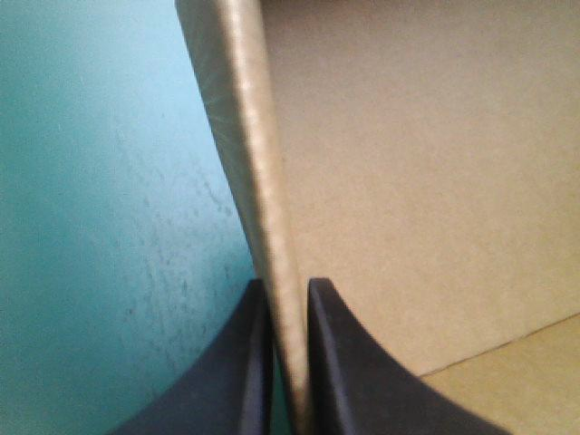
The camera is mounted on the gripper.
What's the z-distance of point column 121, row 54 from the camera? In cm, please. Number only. 37.4
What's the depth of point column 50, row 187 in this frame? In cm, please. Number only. 32.8
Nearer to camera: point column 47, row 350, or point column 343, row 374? point column 343, row 374
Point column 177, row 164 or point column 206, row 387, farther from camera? point column 177, row 164
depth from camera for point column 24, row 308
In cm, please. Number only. 30.0
